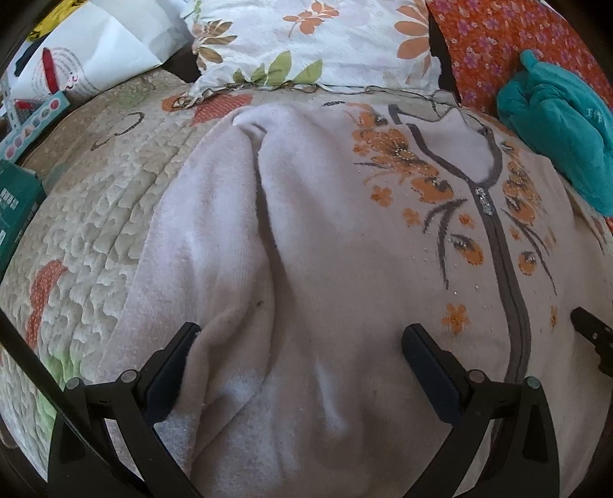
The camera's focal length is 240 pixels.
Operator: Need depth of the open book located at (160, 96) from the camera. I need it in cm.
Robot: I don't see the open book anywhere in the frame.
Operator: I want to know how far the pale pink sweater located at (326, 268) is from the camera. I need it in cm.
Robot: 11.2 cm from the camera.
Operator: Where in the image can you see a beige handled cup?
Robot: I can't answer that: there isn't a beige handled cup in the photo.
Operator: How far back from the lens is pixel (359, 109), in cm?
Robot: Maybe 21.7 cm.
